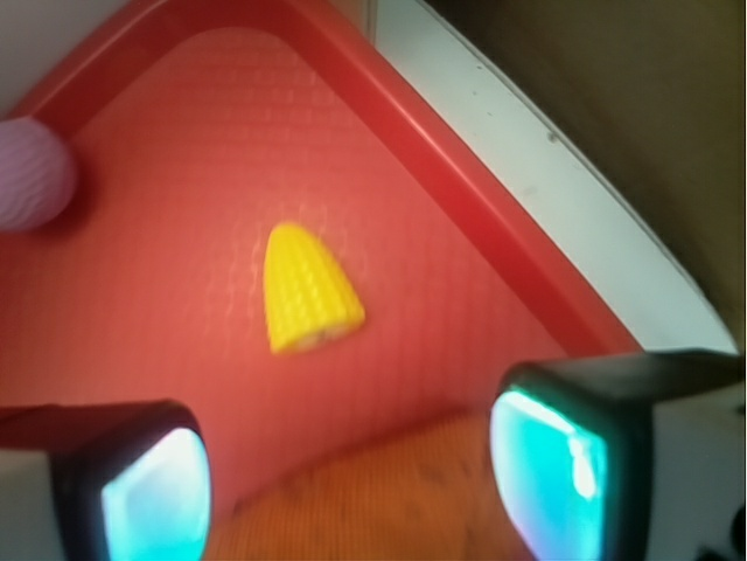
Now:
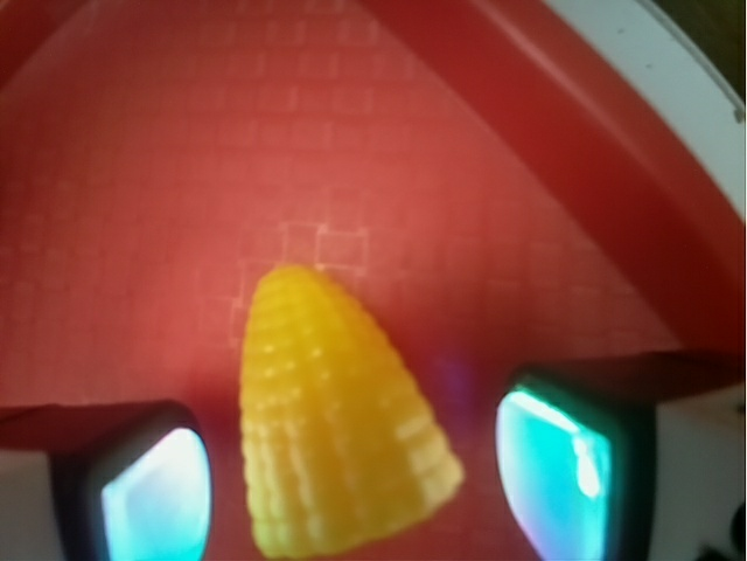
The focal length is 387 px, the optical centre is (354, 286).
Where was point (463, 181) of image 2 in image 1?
[378, 186]
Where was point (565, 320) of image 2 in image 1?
[430, 258]
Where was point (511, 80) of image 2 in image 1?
[399, 134]
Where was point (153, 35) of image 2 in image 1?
[201, 97]
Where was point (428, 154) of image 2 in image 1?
[359, 172]
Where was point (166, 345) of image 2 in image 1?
[217, 274]
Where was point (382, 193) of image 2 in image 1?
[334, 192]
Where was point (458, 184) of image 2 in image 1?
[374, 187]
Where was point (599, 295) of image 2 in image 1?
[448, 245]
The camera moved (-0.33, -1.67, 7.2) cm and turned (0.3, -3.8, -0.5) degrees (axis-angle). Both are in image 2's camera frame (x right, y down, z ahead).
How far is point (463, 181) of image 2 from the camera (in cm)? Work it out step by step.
In image 1: (378, 186)
Lens distortion: small
Without the rotation = (378, 186) rotated by (-0.3, 3.8, 0.5) degrees = (405, 188)
Disparity in x = 405 − 463 = -58 px
Pixels from centre = 405 − 354 = 51 px
Depth = (focal length × move right − pixels from centre × move ahead) ÷ disparity = (387 × (-0.33) − 51 × 7.2) ÷ (-58) = (-127.71 − 367.2) ÷ (-58) = -494.91 ÷ (-58) = 8.5 cm
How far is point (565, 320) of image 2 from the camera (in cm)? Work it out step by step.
In image 1: (430, 258)
Lens distortion: small
Without the rotation = (430, 258) rotated by (-0.3, 3.8, 0.5) degrees = (457, 260)
Disparity in x = 457 − 565 = -108 px
Pixels from centre = 457 − 354 = 103 px
Depth = (focal length × move right − pixels from centre × move ahead) ÷ disparity = (387 × (-0.33) − 103 × 7.2) ÷ (-108) = (-127.71 − 741.6) ÷ (-108) = -869.31 ÷ (-108) = 8.0 cm
